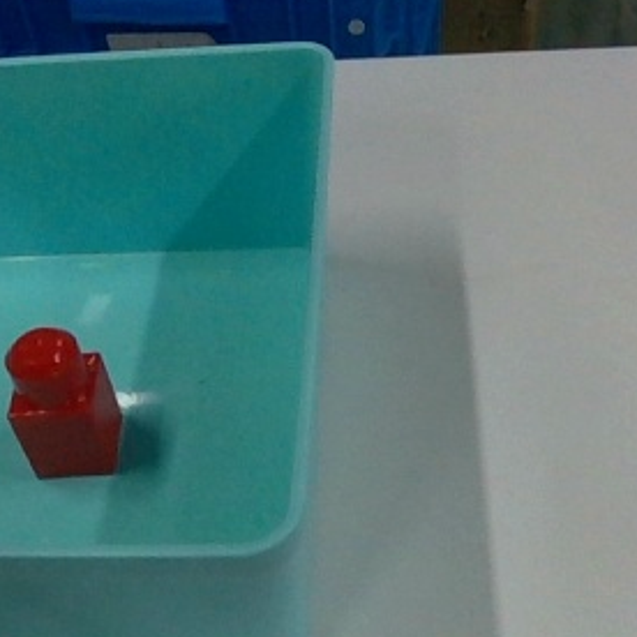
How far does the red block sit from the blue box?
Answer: 12.8 cm
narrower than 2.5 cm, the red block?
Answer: no
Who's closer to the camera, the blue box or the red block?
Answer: the blue box
